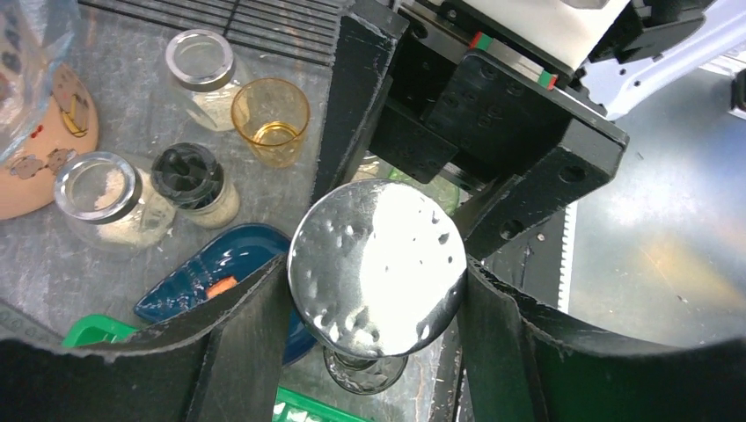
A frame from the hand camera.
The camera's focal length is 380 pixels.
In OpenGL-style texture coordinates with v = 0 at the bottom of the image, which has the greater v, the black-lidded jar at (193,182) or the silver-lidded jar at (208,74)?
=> The silver-lidded jar.
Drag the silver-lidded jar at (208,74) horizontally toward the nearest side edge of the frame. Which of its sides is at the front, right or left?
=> Left.
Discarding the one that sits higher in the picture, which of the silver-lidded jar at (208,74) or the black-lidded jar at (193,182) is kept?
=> The black-lidded jar.
